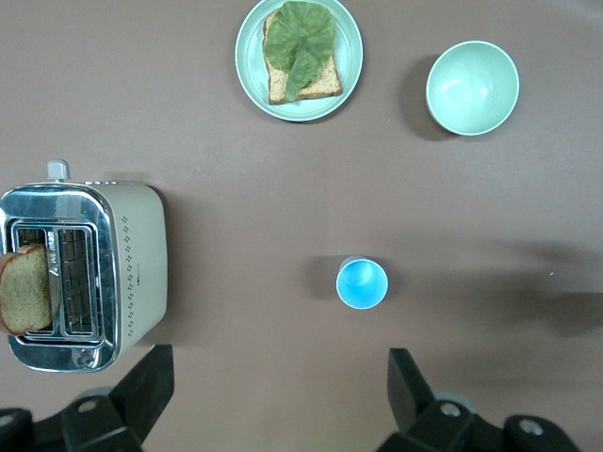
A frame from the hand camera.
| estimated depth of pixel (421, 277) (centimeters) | 62.7 |
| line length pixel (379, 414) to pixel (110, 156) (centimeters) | 65.7 |
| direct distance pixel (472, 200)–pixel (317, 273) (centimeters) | 28.9 |
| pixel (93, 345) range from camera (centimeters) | 47.8 |
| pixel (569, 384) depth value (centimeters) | 64.5 |
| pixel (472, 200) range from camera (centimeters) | 60.8 |
